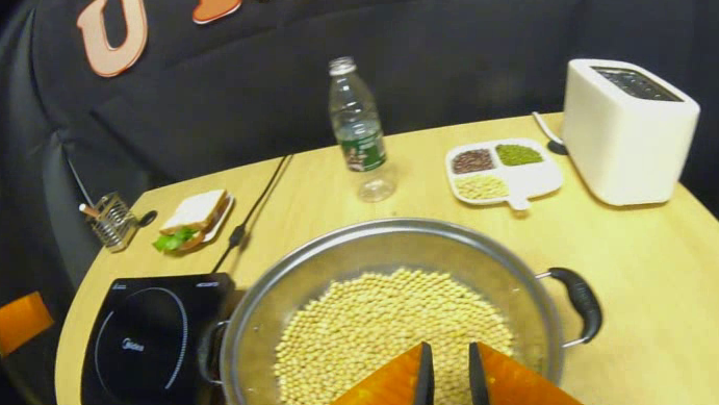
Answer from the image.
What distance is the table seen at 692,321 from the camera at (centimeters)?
about 16.8 centimeters
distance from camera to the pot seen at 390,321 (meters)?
about 0.289 meters
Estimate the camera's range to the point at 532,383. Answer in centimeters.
about 9.2 centimeters
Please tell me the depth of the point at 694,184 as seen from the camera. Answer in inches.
about 20.3 inches
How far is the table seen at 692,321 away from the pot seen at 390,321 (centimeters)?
about 29.1 centimeters
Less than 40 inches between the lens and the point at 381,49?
yes
